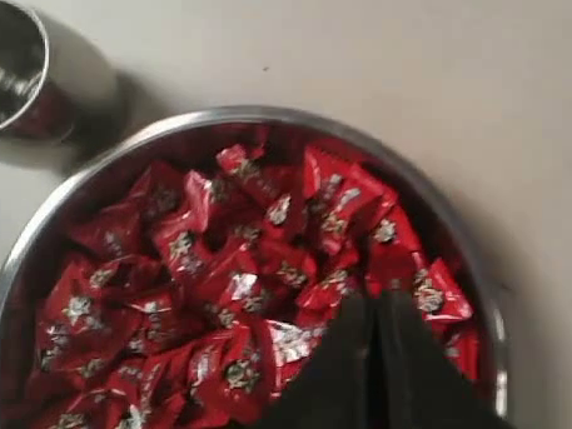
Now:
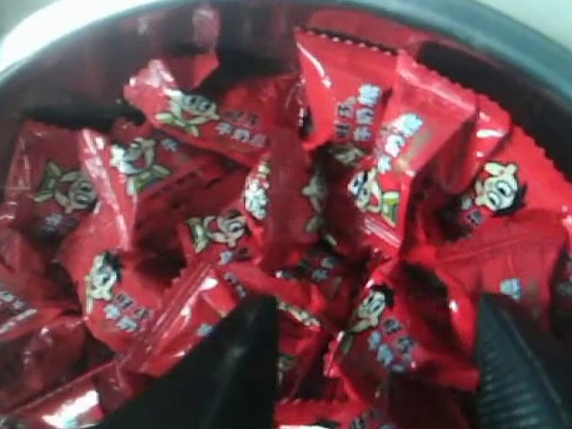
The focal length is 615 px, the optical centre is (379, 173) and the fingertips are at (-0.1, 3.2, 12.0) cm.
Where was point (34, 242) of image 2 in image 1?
[140, 221]
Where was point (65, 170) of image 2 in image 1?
[165, 189]
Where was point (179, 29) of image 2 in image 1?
[248, 133]
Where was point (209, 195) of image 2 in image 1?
[241, 216]
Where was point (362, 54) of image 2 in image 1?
[336, 160]
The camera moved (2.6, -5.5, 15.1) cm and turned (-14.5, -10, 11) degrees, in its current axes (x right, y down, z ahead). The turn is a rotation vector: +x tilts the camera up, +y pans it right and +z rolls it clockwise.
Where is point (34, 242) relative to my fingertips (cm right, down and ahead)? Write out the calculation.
Same point in image 1: (140, 221)
Lens distortion: small
With the camera's turn undone = (140, 221) rotated by (14.5, 10, -11) degrees = (254, 99)
Parallax in x = 254 - 34 = 220 px
Pixels from centre = 254 - 379 = -125 px
Depth = (focal length * move right - pixels from centre * move ahead) / parallax = (615 * 2.6 - (-125) * 15.1) / 220 = (1599 - (-1887.5)) / 220 = 3486.5 / 220 = 15.8 cm
Right of the camera = (x - centre x) * depth / focal length = (34 - 379) * 15.8 / 615 = -8.9 cm
Down from the camera = (y - centre y) * depth / focal length = (242 - 173) * 15.8 / 615 = 1.8 cm
Offset = (right, down, depth) - fingertips = (-8.9, 1.8, 15.8) - (-0.1, 3.2, 12.0) = (-8.8, -1.4, 3.8) cm
Between the fingers? no
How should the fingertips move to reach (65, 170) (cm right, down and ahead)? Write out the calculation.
Same point in image 1: (165, 189)
Lens distortion: small
With the camera's turn undone = (165, 189) rotated by (14.5, 10, -11) degrees = (269, 64)
Parallax in x = 269 - 65 = 204 px
Pixels from centre = 269 - 379 = -110 px
Depth = (focal length * move right - pixels from centre * move ahead) / parallax = (615 * 2.6 - (-110) * 15.1) / 204 = (1599 - (-1661)) / 204 = 3260 / 204 = 16.0 cm
Right of the camera = (x - centre x) * depth / focal length = (65 - 379) * 16.0 / 615 = -8.2 cm
Down from the camera = (y - centre y) * depth / focal length = (170 - 173) * 16.0 / 615 = -0.1 cm
Offset = (right, down, depth) - fingertips = (-8.2, -0.1, 16.0) - (-0.1, 3.2, 12.0) = (-8.1, -3.3, 4.0) cm
Between the fingers? no
